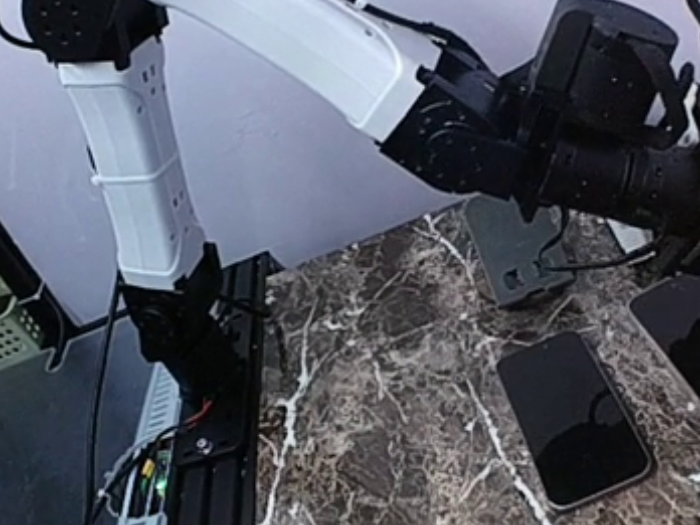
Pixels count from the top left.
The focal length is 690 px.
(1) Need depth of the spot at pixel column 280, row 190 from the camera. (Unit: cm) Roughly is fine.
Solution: It's roughly 78 centimetres from the lens.
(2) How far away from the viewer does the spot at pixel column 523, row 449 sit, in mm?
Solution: Estimated at 451 millimetres.
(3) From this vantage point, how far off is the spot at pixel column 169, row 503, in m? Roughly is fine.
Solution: It's about 0.53 metres away.
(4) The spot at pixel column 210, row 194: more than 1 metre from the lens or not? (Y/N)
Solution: N.
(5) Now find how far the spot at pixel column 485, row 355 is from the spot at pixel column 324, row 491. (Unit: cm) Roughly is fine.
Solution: About 16 centimetres, straight-line.
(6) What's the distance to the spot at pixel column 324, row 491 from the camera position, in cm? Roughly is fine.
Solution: Roughly 49 centimetres from the viewpoint.
